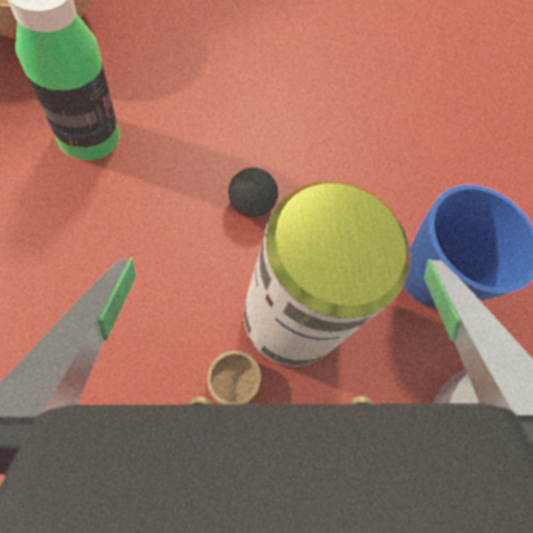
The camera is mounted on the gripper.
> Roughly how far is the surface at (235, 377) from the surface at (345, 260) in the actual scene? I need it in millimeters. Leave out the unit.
128
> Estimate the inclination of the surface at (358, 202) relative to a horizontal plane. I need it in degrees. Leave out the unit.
0
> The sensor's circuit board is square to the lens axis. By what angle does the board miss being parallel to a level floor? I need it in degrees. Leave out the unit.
23
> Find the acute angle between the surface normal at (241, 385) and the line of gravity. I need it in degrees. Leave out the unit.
0
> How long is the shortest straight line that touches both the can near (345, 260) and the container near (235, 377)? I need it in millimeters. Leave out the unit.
8
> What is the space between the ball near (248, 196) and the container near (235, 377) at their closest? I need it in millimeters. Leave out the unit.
92
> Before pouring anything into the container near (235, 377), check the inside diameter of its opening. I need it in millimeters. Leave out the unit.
27
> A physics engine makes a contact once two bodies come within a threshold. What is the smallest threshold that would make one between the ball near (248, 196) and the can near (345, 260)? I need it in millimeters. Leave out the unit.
38
